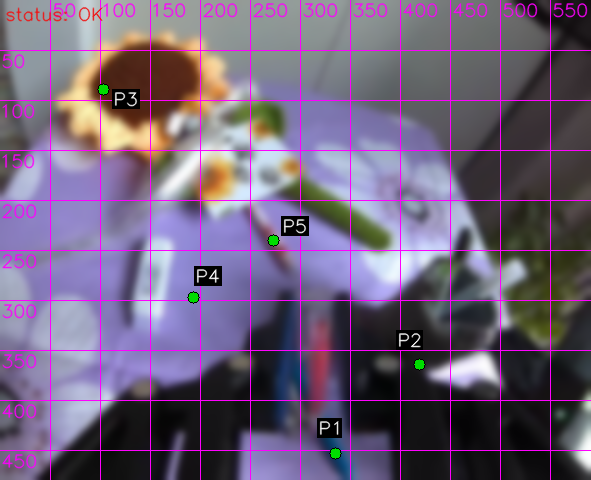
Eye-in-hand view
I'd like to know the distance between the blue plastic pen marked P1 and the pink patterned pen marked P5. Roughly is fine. approx. 0.19 meters
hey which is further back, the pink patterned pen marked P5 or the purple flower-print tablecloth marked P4 the pink patterned pen
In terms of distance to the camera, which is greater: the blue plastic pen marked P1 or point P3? point P3
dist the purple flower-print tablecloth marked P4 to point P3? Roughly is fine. approx. 0.24 meters
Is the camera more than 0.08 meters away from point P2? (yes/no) yes
